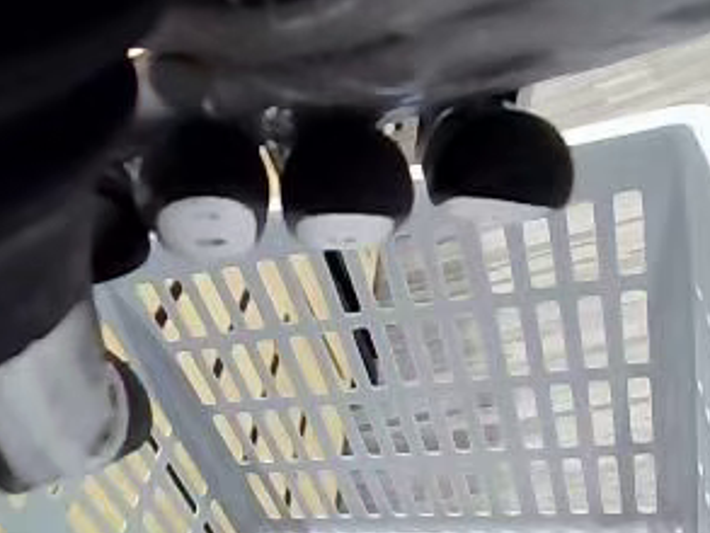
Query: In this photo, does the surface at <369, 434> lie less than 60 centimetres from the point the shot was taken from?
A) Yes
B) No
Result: A
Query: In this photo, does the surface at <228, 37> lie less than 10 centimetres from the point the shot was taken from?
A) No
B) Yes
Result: B
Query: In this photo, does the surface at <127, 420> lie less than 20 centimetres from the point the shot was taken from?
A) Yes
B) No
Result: A
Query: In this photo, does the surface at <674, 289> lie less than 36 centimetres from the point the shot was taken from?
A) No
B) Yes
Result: B
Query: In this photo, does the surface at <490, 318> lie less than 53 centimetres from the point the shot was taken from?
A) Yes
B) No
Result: A
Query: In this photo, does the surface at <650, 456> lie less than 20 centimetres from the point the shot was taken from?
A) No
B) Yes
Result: A
